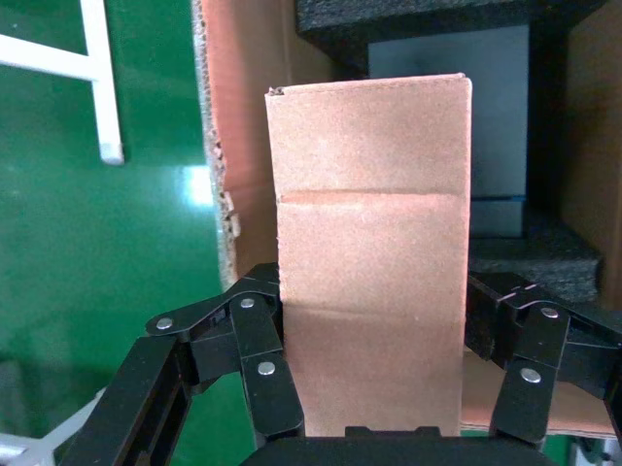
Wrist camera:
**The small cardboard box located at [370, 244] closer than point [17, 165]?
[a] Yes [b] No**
a

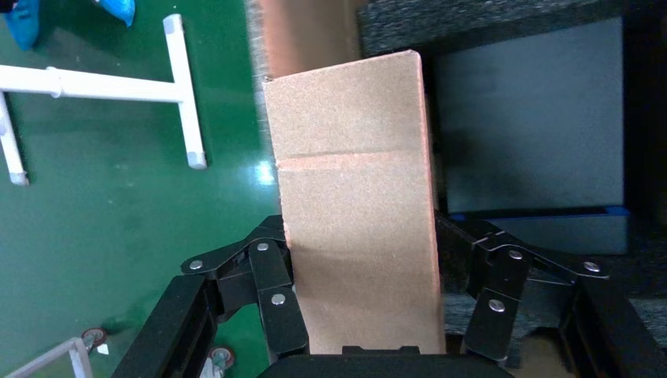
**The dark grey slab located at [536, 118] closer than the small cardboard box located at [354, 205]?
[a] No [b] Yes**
a

